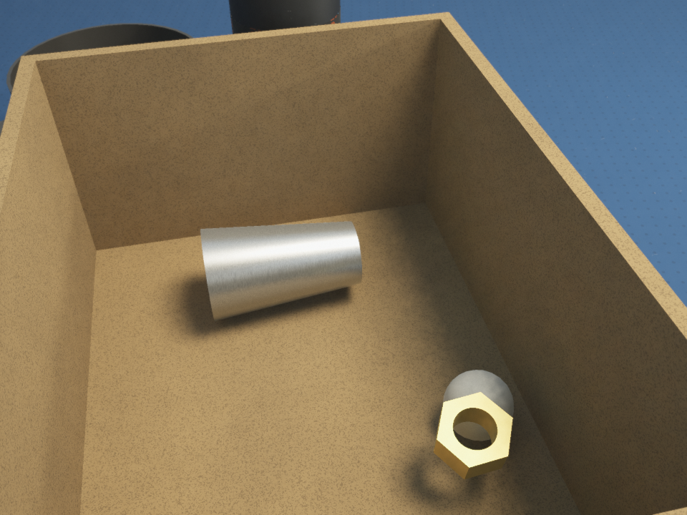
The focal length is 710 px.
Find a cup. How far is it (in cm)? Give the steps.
Location: (278, 264)
Edges: (206, 275), (360, 251)
Size in pixels = √((360 - 206)² + (275 - 251)²) = 156 px
Real size ≈ 10.8 cm
Depth = focal length × real size / size in pixels = 710 × 10.8 / 156 = 49.2 cm
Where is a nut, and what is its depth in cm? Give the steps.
Location: (479, 415)
Edges: (466, 478), (481, 394)
Size in pixels = √((481 - 466)² + (478 - 394)²) = 85 px
Real size ≈ 4.7 cm
Depth = focal length × real size / size in pixels = 710 × 4.7 / 85 = 39.3 cm
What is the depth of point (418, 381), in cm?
48.0
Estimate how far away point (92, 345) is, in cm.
50.8
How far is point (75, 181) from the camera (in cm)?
53.8
